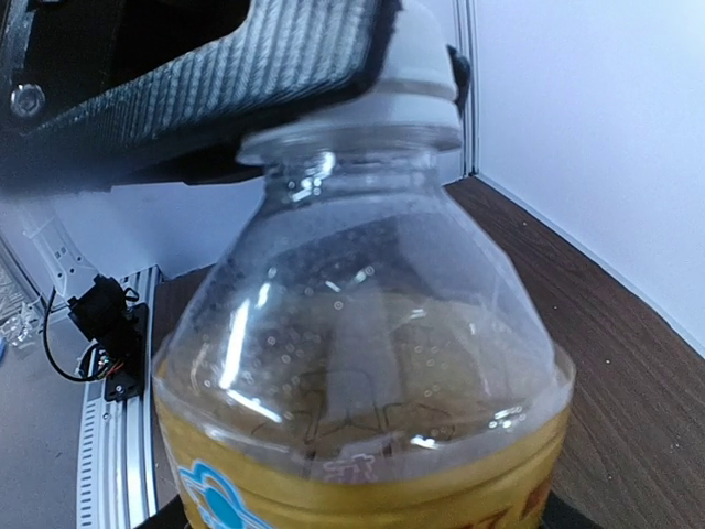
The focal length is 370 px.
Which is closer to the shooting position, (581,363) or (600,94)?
(581,363)

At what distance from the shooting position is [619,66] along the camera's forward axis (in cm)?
37.9

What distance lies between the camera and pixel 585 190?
529 millimetres

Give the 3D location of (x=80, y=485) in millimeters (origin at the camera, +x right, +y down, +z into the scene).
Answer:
(-360, 290, 332)

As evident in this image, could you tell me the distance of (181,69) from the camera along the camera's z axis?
0.035 meters

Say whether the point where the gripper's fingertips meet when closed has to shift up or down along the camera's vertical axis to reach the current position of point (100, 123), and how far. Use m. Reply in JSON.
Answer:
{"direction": "up", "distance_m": 0.073}

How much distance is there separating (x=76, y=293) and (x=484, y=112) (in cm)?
79.6

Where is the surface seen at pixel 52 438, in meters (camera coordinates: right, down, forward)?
(-0.458, 0.263, 0.385)

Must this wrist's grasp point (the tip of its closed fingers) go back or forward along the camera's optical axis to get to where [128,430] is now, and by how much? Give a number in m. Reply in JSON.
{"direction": "forward", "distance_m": 0.311}

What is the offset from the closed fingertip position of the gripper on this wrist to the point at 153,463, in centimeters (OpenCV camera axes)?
(-25.2, 19.2, 27.3)

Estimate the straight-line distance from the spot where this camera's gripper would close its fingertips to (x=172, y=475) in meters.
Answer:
0.395

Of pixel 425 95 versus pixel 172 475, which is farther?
pixel 172 475

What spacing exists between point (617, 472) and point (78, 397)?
727 mm

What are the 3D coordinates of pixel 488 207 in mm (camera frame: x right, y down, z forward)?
(249, -104, 680)

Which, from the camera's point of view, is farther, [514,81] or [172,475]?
[514,81]

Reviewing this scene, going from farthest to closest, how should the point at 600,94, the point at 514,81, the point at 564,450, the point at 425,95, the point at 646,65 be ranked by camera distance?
1. the point at 514,81
2. the point at 600,94
3. the point at 646,65
4. the point at 564,450
5. the point at 425,95

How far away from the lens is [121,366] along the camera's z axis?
0.477 m

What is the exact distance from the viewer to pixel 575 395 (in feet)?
1.196

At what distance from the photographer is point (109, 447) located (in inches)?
14.92

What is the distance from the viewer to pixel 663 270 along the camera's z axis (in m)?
0.418

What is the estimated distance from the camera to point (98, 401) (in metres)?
0.439

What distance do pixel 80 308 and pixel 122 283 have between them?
0.282 metres

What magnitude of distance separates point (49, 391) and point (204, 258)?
40.9cm

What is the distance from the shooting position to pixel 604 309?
451mm

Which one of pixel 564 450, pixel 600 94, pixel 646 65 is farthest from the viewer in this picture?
pixel 600 94

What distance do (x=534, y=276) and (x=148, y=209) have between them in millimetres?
685

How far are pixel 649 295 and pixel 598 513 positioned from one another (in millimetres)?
348
